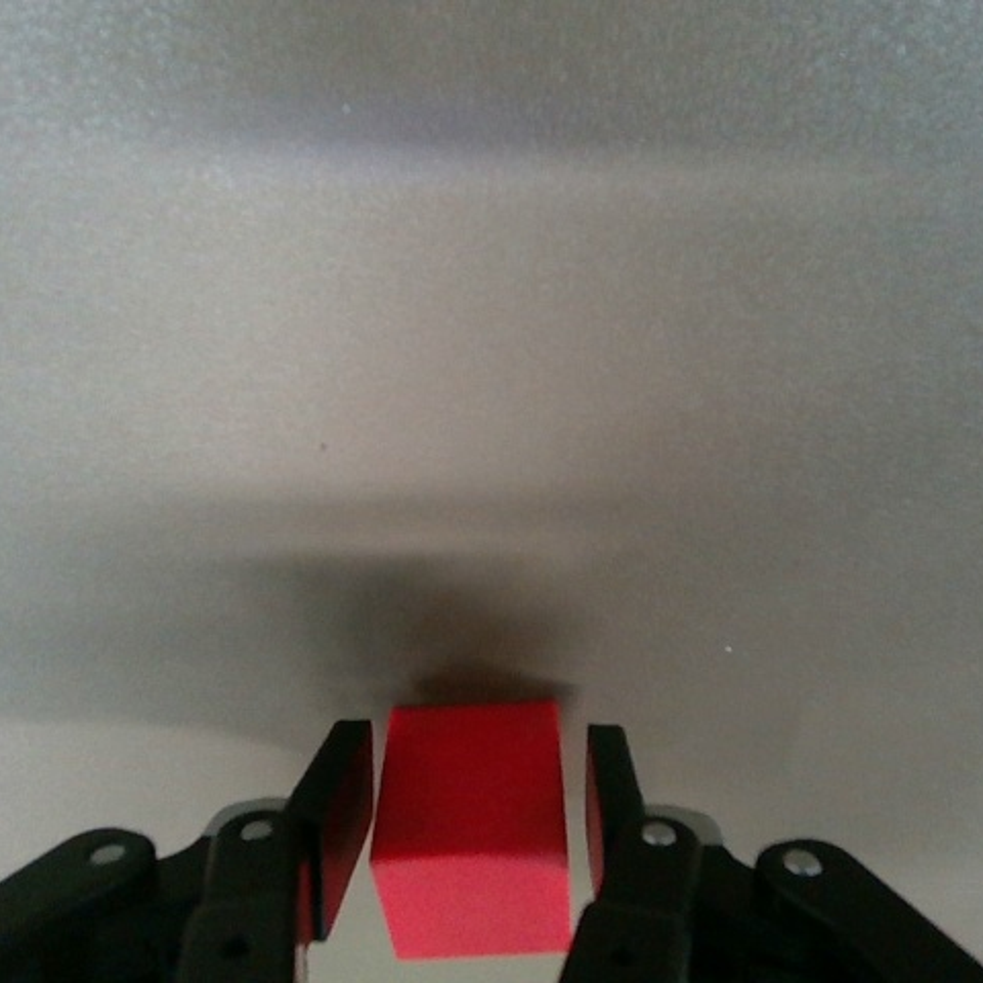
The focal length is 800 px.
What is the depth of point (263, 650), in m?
0.15
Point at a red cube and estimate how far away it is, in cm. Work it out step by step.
Location: (474, 822)
Edge pixels: (374, 835), (566, 826)
Size in the image = sqrt((566 - 374)^2 + (835 - 826)^2) = 192 px
True size ≈ 3.4 cm
Distance = focal length * true size / size in the image = 800 * 3.4 / 192 = 14.2 cm
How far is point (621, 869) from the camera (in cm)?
10.7
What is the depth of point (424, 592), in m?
0.14
